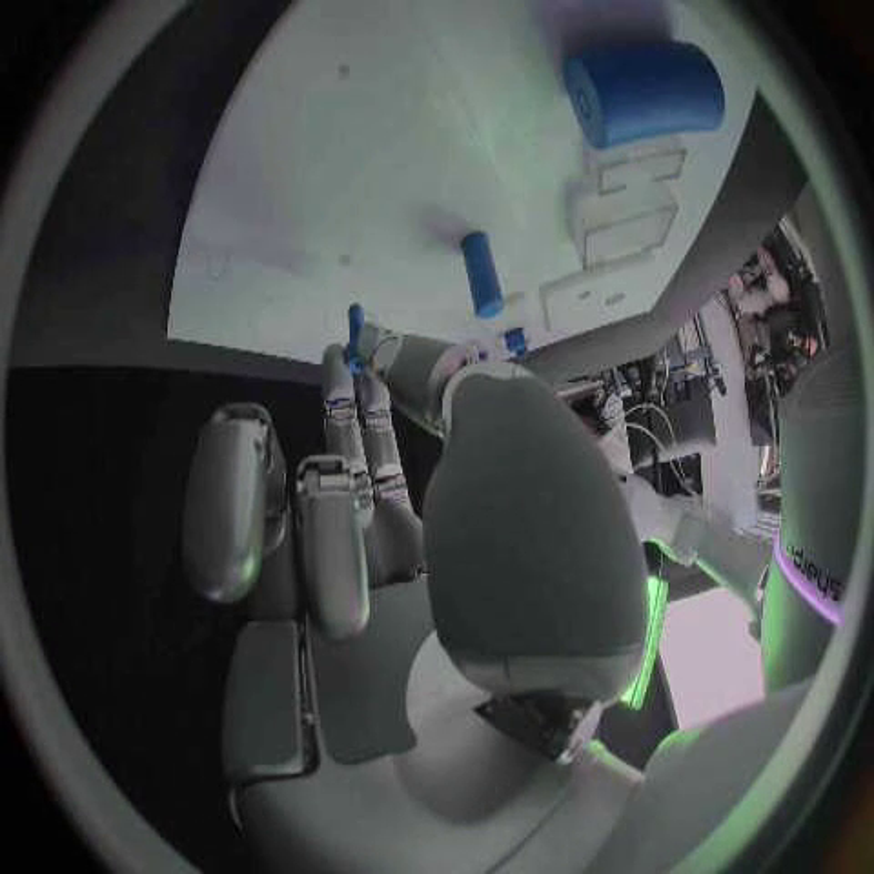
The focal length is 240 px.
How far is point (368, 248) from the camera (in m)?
0.12
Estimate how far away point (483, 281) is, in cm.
11.7
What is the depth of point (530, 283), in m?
0.18
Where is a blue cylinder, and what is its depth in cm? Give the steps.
Pixel: (477, 254)
Endpoints: (473, 234), (491, 316)
Size in the image = sqrt((491 - 473)^2 + (316 - 234)^2) = 84 px
Physical size: about 4.2 cm
Distance from the camera = focal length * physical size / size in the image = 240 * 4.2 / 84 = 12.0 cm
